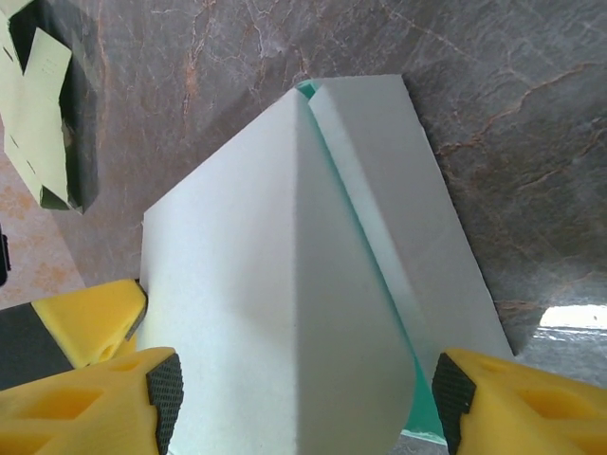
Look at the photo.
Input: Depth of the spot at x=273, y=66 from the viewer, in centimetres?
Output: 15.3 centimetres.
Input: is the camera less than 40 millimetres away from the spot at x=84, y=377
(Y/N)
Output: N.
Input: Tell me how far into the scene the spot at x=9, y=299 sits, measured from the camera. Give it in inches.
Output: 24.0 inches.
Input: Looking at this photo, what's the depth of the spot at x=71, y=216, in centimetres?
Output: 50.6 centimetres.
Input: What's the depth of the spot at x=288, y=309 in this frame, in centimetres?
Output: 9.1 centimetres.
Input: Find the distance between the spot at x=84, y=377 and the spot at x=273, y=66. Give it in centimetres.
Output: 12.9 centimetres.
